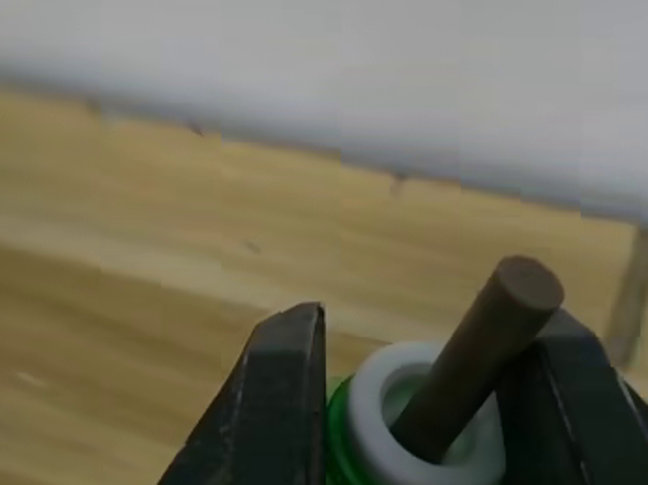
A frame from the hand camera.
pixel (296, 351) distance to camera - 3 in.
farther from viewpoint pixel (622, 328) vs pixel (491, 437) - Pixel (622, 328).
pixel (525, 276) camera range - 3 in.
extra camera distance pixel (100, 343) compared to pixel (579, 444) - 5 in.
